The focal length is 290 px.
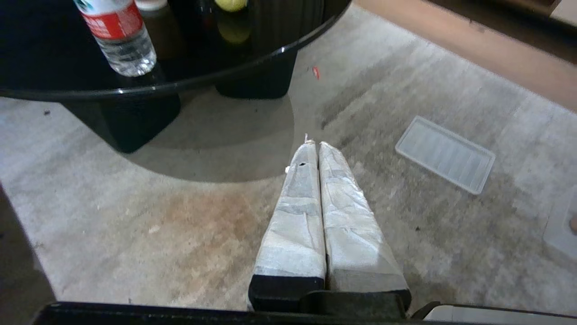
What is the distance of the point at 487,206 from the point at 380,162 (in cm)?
30.9

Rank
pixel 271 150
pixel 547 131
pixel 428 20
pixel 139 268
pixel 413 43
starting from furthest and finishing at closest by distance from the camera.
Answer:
pixel 428 20 > pixel 413 43 > pixel 547 131 > pixel 271 150 > pixel 139 268

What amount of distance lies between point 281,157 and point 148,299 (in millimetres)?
488

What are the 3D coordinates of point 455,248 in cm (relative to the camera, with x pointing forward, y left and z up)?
(72.9, -42.2, -20.0)

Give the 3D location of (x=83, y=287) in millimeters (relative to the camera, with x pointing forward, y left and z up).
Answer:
(658, 462, -267)

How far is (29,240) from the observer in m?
0.71

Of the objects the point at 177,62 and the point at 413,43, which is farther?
the point at 413,43

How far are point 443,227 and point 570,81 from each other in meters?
0.91

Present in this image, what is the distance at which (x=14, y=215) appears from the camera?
74.7 centimetres

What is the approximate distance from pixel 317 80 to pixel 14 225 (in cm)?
97.7

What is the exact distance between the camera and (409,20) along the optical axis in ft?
4.32

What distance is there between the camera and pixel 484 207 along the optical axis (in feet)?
2.61

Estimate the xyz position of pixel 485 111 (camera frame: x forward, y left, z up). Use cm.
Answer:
(100.2, -68.9, 20.1)

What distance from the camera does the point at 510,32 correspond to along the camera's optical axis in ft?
4.24

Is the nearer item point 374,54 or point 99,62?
point 99,62

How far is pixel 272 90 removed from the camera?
0.96 m

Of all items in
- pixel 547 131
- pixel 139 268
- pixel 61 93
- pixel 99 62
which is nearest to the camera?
pixel 61 93

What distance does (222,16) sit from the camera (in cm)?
51.5

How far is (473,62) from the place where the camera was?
3.788 ft

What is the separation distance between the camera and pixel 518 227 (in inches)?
30.17

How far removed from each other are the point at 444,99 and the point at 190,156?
2.909 feet

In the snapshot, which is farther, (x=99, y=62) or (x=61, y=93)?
(x=99, y=62)

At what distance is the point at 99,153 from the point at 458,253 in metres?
1.02
